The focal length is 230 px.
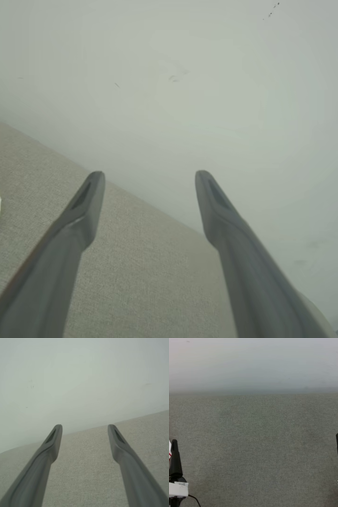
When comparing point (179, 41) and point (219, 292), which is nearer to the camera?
point (219, 292)

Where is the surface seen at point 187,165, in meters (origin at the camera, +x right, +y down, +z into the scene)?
(0.052, -0.012, 0.659)

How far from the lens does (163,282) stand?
337 millimetres

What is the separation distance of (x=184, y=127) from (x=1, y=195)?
44.4 centimetres

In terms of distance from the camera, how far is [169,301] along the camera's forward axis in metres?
0.32

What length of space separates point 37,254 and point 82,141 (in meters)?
0.58

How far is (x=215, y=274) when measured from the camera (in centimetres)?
43.8

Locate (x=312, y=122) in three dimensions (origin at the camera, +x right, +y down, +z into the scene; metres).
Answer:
(0.393, -0.127, 0.642)

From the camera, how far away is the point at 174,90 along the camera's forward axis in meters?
0.57

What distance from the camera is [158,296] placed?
31.1 cm

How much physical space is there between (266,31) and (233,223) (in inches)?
24.24

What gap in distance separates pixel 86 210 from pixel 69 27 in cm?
57.0

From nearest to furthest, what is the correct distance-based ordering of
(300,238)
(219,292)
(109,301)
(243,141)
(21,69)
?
(109,301)
(219,292)
(21,69)
(243,141)
(300,238)

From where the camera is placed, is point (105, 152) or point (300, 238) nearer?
point (105, 152)

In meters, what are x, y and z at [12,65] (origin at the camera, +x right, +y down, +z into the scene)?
(-0.374, -0.247, 0.521)

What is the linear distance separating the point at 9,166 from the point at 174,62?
1.369ft

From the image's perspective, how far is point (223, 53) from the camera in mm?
552

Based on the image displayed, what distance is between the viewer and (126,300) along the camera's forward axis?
0.28 meters

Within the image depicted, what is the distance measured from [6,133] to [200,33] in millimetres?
464

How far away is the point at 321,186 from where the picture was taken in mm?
727

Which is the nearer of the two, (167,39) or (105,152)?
(167,39)

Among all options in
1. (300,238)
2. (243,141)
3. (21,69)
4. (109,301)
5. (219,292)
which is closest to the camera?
(109,301)

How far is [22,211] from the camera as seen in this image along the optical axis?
28.0 cm
